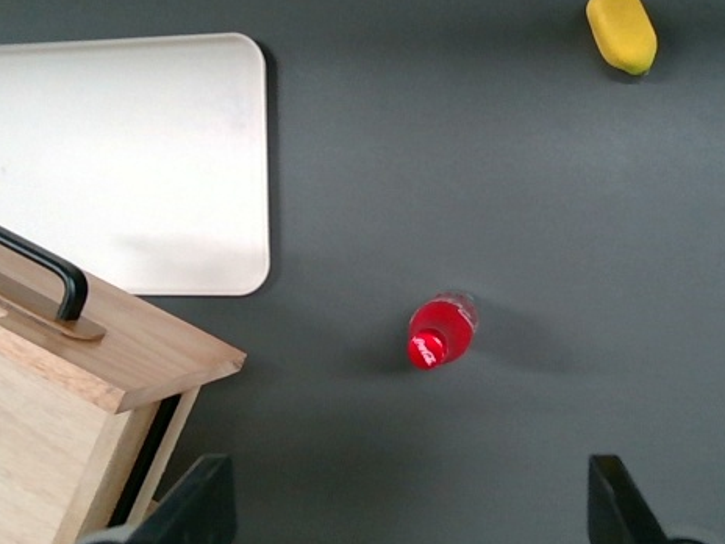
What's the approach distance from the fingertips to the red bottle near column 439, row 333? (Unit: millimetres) ~277 mm.
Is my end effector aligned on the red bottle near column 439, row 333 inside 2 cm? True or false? False.
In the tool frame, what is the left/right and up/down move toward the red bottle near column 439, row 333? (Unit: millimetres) Right: 6 mm, down: 35 mm.
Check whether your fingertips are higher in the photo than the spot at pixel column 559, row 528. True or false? True.
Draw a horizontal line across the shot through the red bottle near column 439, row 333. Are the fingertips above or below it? Below.
